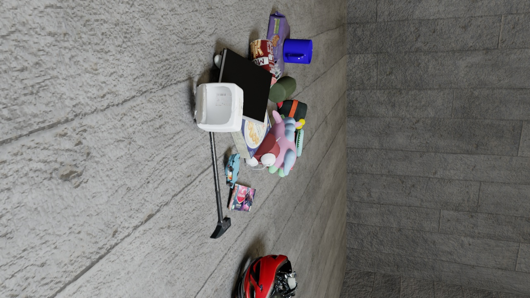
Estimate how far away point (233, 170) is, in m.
1.01
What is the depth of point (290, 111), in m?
1.37
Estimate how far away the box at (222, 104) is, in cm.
82.9
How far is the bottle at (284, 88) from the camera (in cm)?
136.7
